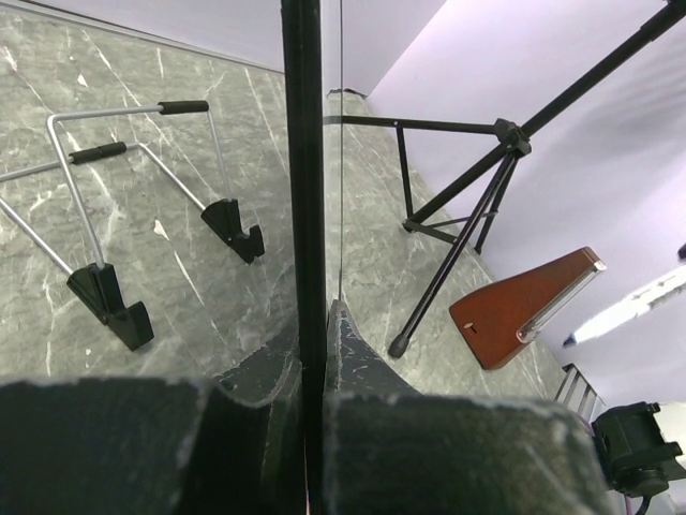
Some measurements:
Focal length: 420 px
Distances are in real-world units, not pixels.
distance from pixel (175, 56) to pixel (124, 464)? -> ~65.2 centimetres
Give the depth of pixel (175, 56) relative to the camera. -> ~57.1 centimetres
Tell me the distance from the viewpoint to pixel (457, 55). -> ~82.6 centimetres
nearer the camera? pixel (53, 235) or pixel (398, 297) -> Pixel (53, 235)
